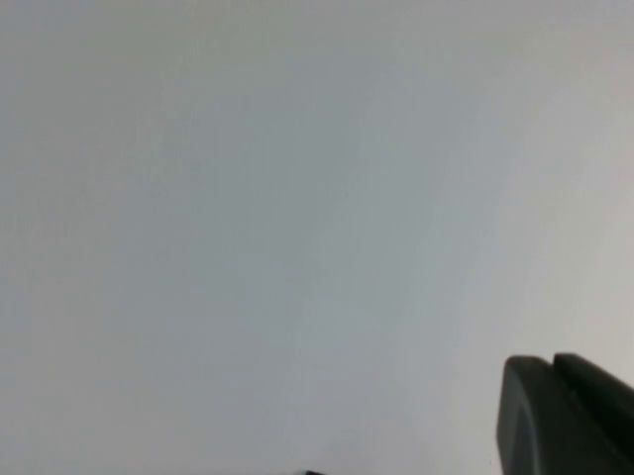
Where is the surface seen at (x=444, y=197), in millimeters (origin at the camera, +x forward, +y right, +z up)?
(595, 126, 43)

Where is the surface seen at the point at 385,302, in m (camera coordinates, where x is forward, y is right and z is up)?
(0.605, 0.069, -0.064)

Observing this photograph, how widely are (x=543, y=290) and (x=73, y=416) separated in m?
0.49

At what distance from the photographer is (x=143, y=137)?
51.3 cm

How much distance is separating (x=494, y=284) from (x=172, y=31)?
0.40m

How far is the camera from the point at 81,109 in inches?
19.38

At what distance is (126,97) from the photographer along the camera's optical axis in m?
0.50

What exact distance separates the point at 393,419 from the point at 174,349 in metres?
0.25

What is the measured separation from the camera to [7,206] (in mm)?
492

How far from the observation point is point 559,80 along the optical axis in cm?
59.9

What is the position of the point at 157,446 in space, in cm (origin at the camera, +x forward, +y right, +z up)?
(56.9, -15.3, -19.7)

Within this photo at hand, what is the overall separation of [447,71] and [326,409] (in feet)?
1.18

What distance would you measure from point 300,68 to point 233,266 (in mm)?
191

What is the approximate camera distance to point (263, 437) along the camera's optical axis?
60.9 centimetres

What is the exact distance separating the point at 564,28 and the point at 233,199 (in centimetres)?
36.2

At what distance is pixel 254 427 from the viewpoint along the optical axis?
605 millimetres

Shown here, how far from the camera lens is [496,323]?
25.31 inches

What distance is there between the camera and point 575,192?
2.086 feet
